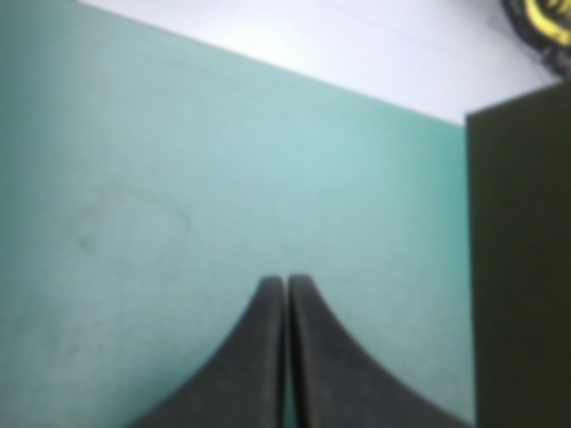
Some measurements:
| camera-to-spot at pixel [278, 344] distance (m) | 0.09 |
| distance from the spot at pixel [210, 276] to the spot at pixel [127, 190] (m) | 0.11 |
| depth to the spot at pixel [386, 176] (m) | 0.57 |
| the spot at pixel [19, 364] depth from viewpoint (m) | 0.30 |
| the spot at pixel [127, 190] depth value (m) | 0.40 |
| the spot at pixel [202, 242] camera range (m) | 0.41 |
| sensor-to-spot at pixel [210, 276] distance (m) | 0.40 |
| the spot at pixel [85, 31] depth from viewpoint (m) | 0.45 |
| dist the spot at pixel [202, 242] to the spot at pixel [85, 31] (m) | 0.25 |
